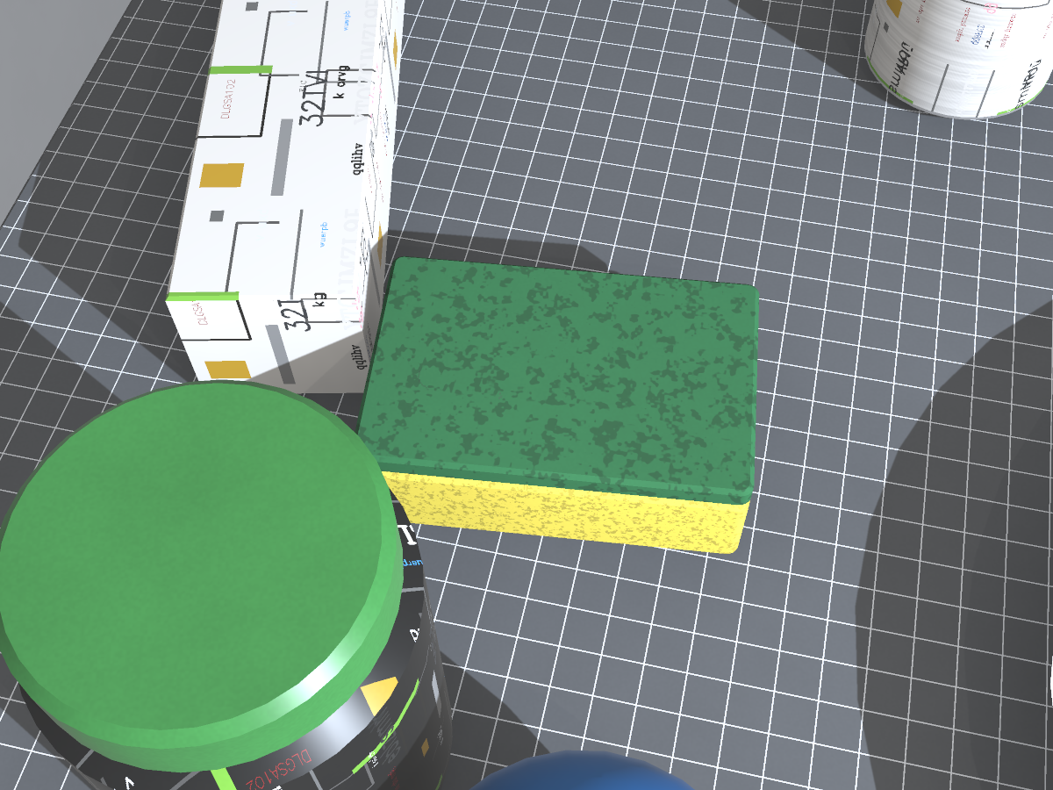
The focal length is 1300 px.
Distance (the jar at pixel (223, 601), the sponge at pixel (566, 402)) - 11.3 centimeters
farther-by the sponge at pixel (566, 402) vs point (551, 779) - 7.1 centimeters
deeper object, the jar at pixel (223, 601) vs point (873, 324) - point (873, 324)
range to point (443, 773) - 26.3 centimeters
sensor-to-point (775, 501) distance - 30.6 centimeters
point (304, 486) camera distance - 20.0 centimeters
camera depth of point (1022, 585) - 29.3 centimeters
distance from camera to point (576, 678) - 28.3 centimeters
